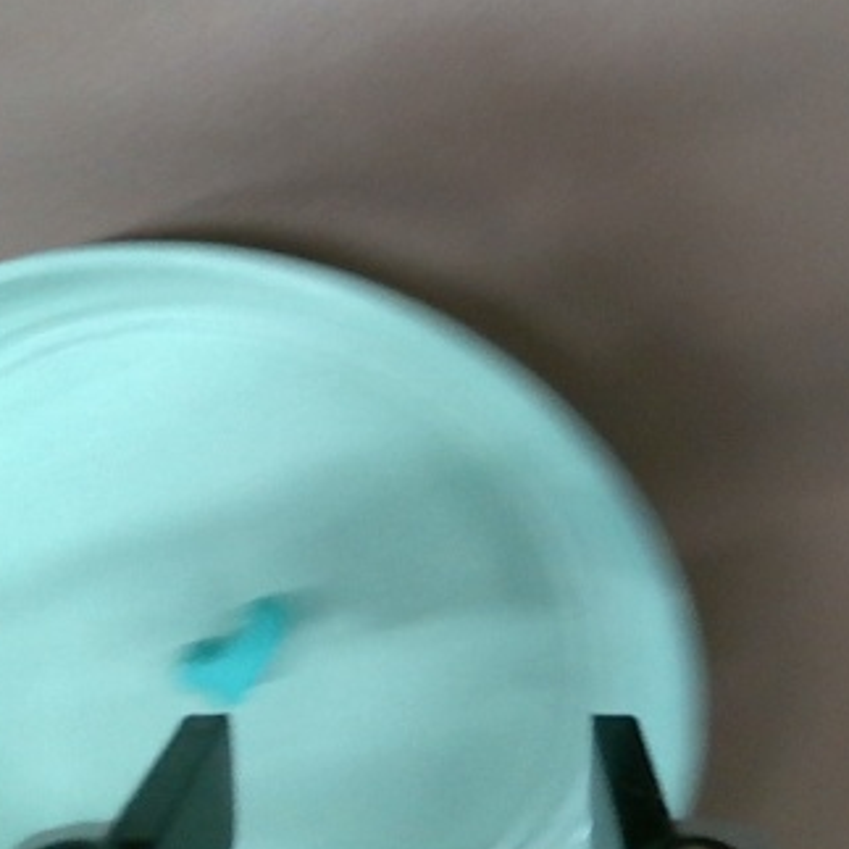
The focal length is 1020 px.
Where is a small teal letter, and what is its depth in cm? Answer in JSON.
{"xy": [237, 655], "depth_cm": 21.4}
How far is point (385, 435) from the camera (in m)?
0.20
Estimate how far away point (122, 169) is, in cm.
19.1
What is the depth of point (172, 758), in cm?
14.2
